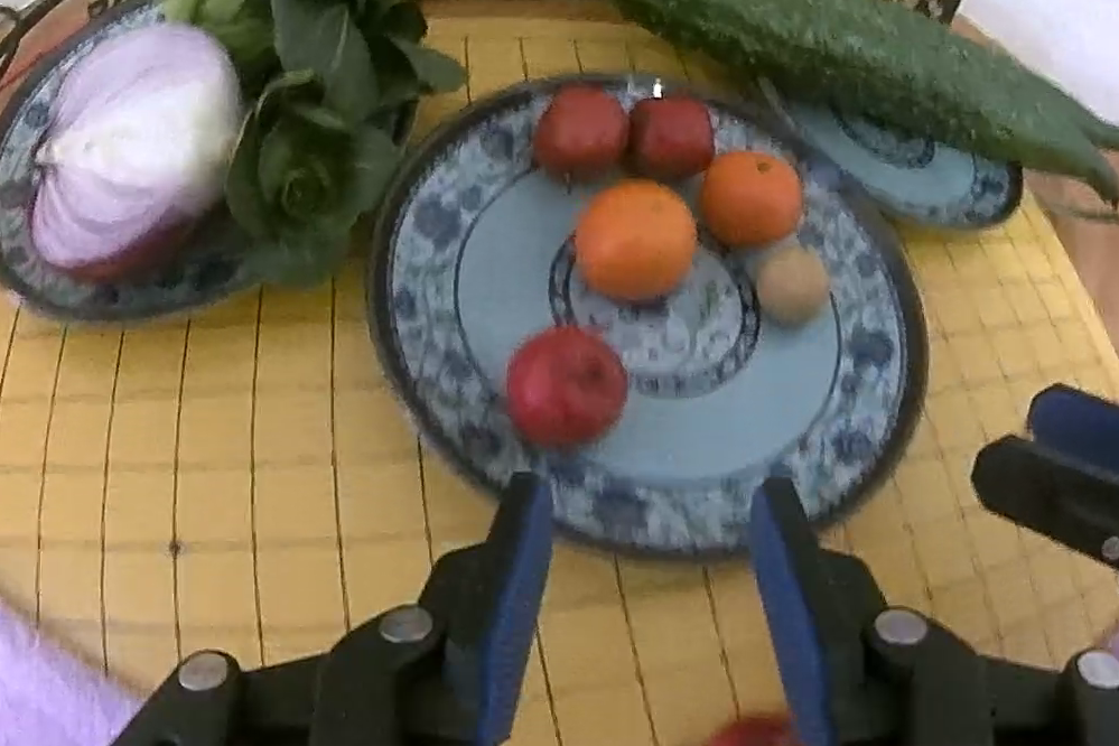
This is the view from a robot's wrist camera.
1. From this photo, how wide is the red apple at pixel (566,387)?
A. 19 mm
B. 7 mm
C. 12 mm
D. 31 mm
D
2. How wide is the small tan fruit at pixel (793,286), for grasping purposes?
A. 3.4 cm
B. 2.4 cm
B
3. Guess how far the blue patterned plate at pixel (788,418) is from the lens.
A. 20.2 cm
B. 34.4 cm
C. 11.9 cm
A
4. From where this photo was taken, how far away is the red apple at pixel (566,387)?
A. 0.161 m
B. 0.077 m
A
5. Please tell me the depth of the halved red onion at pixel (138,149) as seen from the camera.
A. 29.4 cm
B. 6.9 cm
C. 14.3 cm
C
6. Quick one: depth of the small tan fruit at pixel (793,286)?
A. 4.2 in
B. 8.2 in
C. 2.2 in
B
